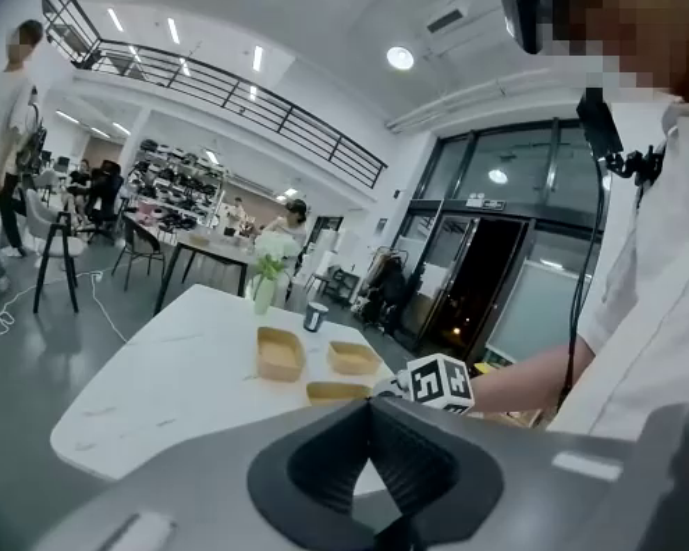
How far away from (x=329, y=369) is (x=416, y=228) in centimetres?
408.1

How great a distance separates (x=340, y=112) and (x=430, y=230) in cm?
334.9

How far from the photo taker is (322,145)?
13.998ft

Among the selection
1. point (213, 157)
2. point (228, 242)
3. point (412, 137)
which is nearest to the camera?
point (228, 242)

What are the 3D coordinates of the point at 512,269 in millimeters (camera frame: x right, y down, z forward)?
(2195, -128, 2262)

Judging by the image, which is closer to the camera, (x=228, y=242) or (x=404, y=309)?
(x=228, y=242)

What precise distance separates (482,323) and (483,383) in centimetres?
276.8

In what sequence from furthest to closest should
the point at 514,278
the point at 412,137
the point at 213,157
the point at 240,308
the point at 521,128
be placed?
the point at 412,137
the point at 213,157
the point at 521,128
the point at 514,278
the point at 240,308

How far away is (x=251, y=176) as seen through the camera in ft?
15.178

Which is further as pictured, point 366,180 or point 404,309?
point 366,180

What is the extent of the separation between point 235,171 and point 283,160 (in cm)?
149.1

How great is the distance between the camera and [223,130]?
333.7 centimetres

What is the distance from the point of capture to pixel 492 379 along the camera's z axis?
0.818 feet

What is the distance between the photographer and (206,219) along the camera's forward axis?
390.6cm

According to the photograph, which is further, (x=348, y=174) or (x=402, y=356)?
(x=348, y=174)

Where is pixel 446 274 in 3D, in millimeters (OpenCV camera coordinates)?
(1627, -33, 3144)

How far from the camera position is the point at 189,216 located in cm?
376.1

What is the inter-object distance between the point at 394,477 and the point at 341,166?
16.802 ft

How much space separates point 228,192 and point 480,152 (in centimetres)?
520.0

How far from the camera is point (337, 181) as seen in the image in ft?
14.735

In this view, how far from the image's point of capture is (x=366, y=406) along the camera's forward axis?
0.300ft

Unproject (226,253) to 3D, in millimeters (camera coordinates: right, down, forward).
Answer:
(-904, -175, 1532)

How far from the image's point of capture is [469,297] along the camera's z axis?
9.177ft
